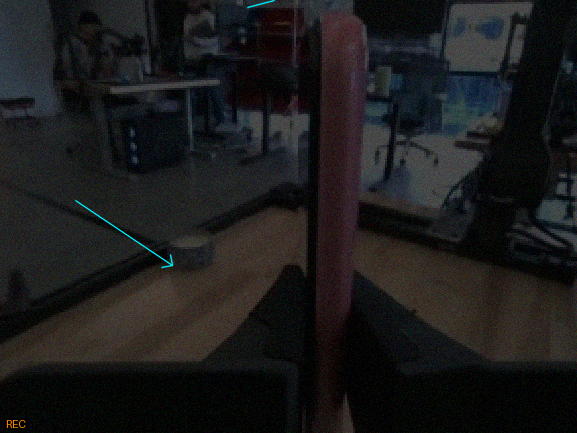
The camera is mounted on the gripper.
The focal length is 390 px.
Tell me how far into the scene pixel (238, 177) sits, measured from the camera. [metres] about 3.71 metres
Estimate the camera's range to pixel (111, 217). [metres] about 2.82 metres
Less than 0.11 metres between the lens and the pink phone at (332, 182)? yep
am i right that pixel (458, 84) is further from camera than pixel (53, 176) yep
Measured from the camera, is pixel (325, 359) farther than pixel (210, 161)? nope
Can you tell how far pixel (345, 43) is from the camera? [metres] about 0.07 metres
